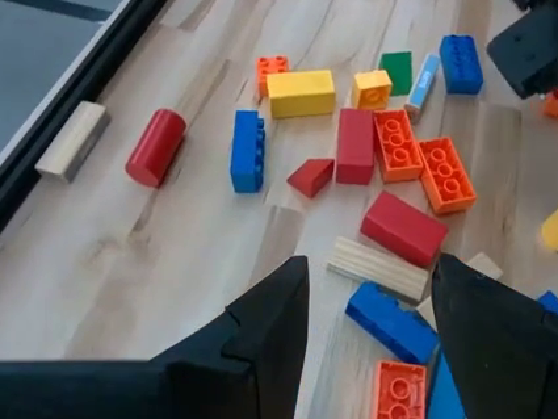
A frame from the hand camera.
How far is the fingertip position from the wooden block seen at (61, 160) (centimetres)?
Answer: 34.2
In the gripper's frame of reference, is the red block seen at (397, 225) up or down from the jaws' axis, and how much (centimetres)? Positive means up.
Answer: -7.3
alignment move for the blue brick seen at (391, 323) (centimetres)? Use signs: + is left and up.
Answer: [-3.2, -12.1]
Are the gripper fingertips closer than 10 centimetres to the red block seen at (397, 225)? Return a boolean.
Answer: False
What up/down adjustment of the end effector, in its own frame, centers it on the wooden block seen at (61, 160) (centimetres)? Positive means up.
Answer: -3.1
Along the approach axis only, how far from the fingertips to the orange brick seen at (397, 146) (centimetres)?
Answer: 27.3
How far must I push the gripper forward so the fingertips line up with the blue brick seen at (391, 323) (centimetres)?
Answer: 14.9
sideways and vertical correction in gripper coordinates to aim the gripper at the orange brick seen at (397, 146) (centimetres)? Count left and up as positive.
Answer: [-4.8, -2.5]
